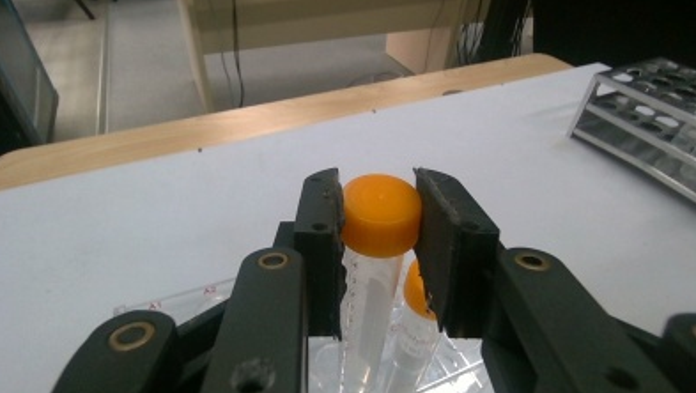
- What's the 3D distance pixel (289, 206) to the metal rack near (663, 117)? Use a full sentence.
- Measured in 3D, the distance from pixel (289, 206) to the metal rack near (663, 117) is 36.1 cm.
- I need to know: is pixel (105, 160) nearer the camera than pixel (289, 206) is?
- No
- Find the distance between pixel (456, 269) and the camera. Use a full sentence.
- From where the picture was taken, pixel (456, 269) is about 7.8 cm away.
